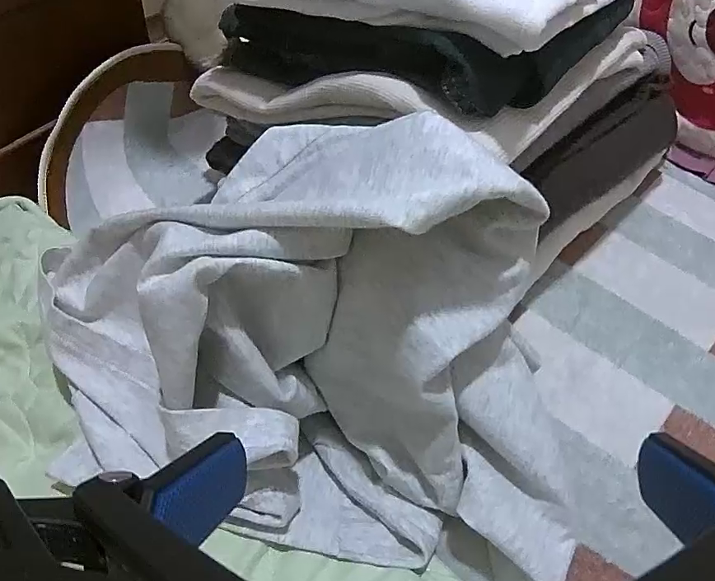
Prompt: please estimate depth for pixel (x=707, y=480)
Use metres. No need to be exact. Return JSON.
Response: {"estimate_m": 0.10}

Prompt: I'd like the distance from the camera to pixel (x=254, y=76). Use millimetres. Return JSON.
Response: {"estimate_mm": 432}

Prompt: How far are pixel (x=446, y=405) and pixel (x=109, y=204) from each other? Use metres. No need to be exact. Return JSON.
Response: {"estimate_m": 0.39}

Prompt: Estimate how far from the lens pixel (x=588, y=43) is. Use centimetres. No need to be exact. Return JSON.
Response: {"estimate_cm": 35}

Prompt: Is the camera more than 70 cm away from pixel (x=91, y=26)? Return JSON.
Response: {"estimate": false}

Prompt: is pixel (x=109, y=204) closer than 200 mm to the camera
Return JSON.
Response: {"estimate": false}

